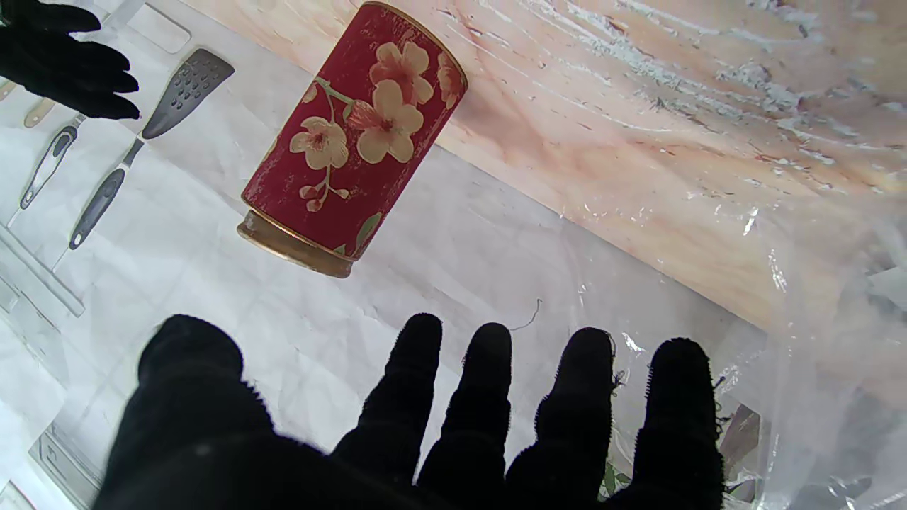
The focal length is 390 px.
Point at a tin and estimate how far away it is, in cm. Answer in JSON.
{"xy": [354, 138], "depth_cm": 27.6}
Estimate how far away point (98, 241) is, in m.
0.57
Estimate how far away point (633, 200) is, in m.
0.34
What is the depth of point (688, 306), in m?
0.49
